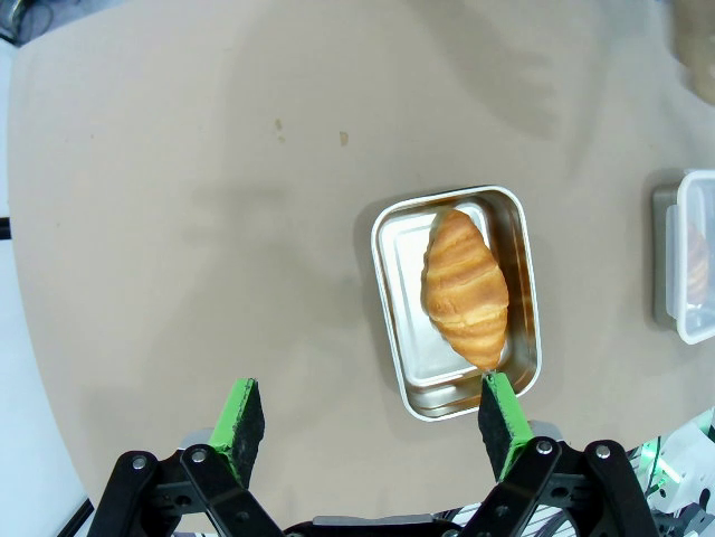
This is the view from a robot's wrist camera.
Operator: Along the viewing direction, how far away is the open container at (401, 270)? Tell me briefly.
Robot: 35.9 cm, roughly.
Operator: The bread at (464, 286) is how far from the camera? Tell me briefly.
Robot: Close to 32.1 cm.
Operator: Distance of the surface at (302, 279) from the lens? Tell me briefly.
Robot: About 35.5 cm from the camera.
